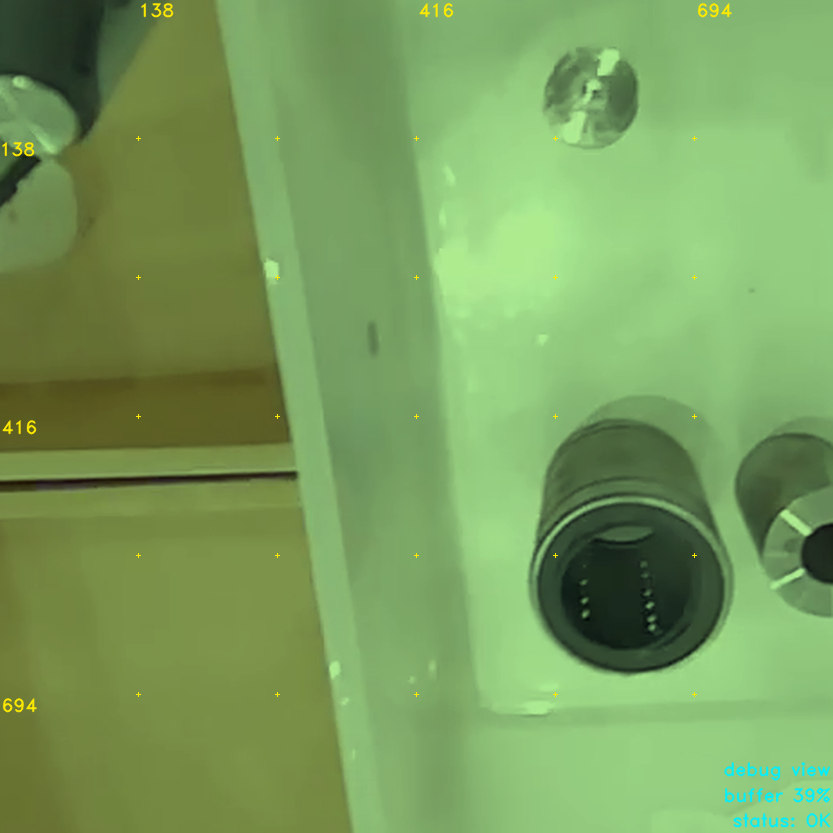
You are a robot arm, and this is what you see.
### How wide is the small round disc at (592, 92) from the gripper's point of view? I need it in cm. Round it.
3 cm

